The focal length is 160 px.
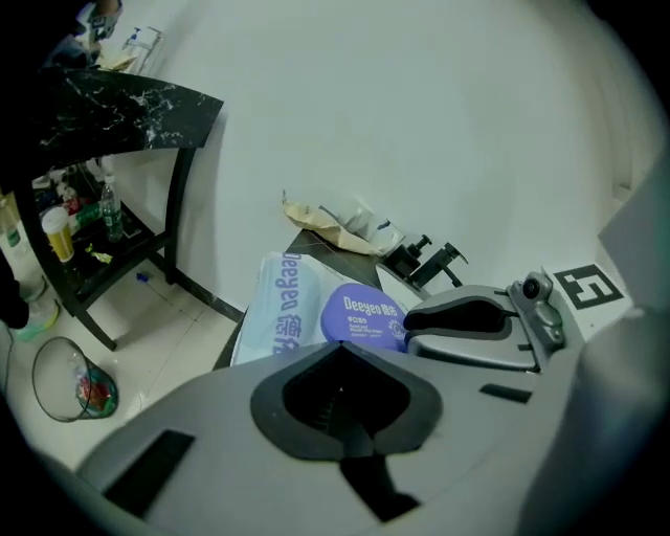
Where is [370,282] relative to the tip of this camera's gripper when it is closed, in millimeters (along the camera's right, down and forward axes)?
(52, -24, 169)

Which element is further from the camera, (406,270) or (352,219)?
(406,270)

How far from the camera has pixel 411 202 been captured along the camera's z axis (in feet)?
1.388

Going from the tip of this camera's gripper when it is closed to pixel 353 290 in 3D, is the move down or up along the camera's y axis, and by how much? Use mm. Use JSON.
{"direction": "up", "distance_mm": 31}

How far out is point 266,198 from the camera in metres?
0.435

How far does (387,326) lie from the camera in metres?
0.138

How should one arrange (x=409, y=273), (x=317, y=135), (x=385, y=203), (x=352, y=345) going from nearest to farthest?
1. (x=352, y=345)
2. (x=317, y=135)
3. (x=385, y=203)
4. (x=409, y=273)

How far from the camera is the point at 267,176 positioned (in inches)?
15.76

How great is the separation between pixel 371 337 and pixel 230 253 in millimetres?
616

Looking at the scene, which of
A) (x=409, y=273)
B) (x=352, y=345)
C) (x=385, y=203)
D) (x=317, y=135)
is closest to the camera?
(x=352, y=345)

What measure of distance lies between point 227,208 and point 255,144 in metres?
0.228

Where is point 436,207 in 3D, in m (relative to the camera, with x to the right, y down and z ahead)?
(0.307, -0.180, 0.424)

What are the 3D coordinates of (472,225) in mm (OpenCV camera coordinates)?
(474, -141, 441)

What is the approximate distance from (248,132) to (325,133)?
218mm

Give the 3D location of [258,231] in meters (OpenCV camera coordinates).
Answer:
(-0.263, -0.115, 0.494)

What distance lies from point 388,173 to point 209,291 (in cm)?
92.2

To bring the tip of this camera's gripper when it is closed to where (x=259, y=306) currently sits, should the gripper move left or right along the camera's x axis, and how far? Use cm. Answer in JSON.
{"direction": "left", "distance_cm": 5.7}

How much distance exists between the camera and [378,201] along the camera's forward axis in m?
0.429

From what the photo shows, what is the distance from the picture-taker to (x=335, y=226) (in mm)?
246

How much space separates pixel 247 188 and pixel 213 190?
5.45 inches

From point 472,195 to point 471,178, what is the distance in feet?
0.179

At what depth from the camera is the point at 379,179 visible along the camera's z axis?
1.303 feet

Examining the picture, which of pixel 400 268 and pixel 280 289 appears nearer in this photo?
pixel 280 289

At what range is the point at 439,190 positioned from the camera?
39.6cm

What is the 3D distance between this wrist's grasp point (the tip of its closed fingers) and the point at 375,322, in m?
0.036

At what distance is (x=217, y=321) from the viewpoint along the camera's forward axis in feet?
2.384
